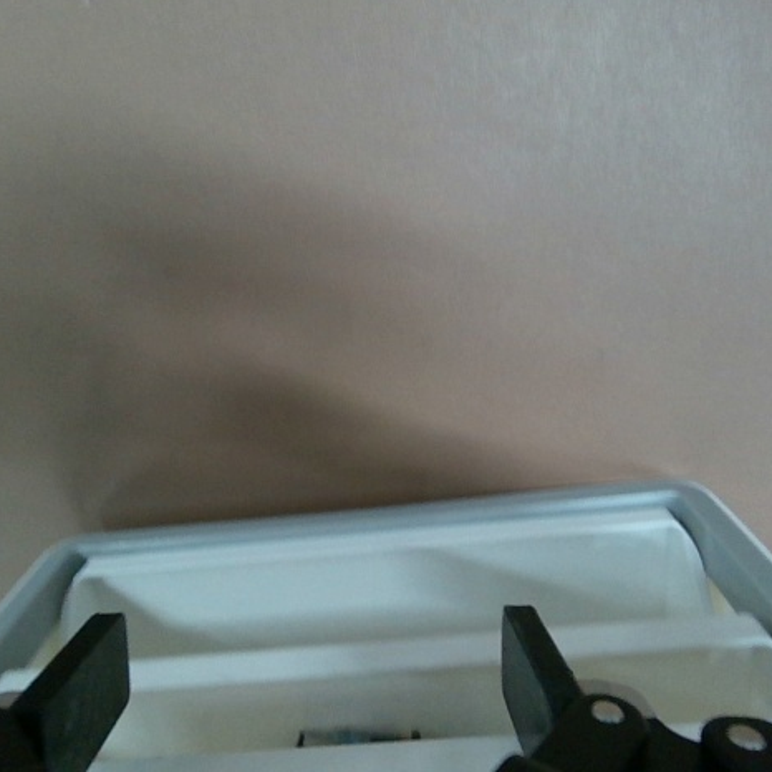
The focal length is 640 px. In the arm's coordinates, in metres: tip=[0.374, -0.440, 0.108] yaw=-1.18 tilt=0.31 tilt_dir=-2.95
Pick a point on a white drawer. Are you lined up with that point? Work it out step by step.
White drawer: at (403, 583)
Spot straight below the gripper: (351, 425)
Error right in the picture ≈ 0.023 m
Error up in the picture ≈ -0.058 m
Picture right, in the arm's axes = (cos(yaw), sin(yaw)) = (cos(-1.18), sin(-1.18)) = (0.381, -0.925)
Picture up, in the arm's axes = (-sin(yaw), cos(yaw)) = (0.925, 0.381)
Move = error right · picture right + error up · picture up = 0.023 · (0.381, -0.925) + (-0.058) · (0.925, 0.381) = (-0.045, -0.043) m
Goal = tip + move = (0.374, -0.440) + (-0.045, -0.043) = (0.329, -0.483) m
Length of the move = √((-0.045)² + (-0.043)²) = 0.062 m
Lined up (within 0.02 m)? 0.062 ≥ 0.02, so no
